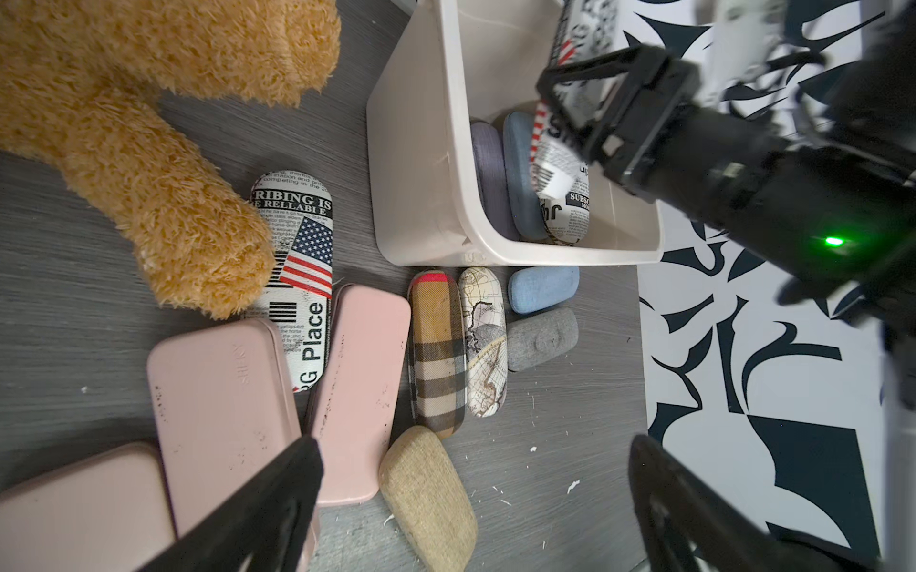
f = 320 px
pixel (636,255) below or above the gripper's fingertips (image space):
Above
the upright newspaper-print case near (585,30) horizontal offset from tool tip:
Right: 3.6 inches
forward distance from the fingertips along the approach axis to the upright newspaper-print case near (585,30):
9.2 inches
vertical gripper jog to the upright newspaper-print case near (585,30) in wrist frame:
Up: 5.3 inches
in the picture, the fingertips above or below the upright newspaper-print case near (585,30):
Below
